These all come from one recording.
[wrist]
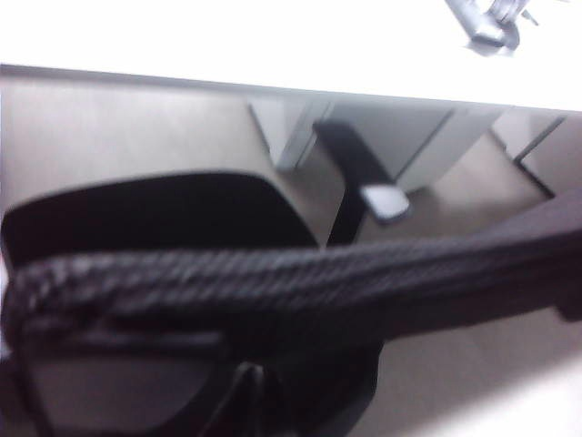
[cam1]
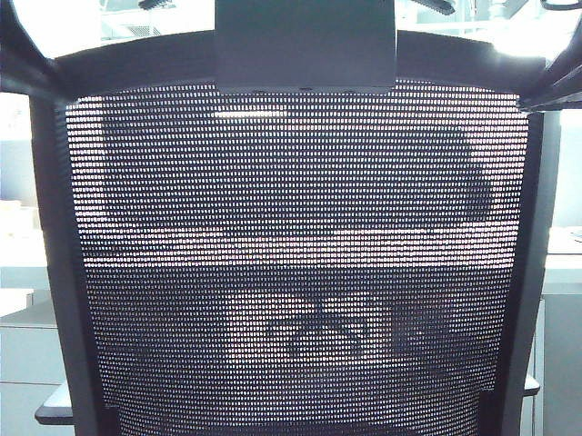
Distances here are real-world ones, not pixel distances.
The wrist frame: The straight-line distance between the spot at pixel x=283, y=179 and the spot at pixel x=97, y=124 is 0.6 m.
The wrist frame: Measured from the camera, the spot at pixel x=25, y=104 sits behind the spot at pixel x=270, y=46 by 0.7 m.
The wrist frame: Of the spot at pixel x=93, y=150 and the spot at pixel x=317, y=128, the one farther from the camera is the spot at pixel x=93, y=150.
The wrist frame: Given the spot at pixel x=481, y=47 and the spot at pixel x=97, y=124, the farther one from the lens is the spot at pixel x=97, y=124.
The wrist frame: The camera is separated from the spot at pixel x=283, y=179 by 1.5 m.
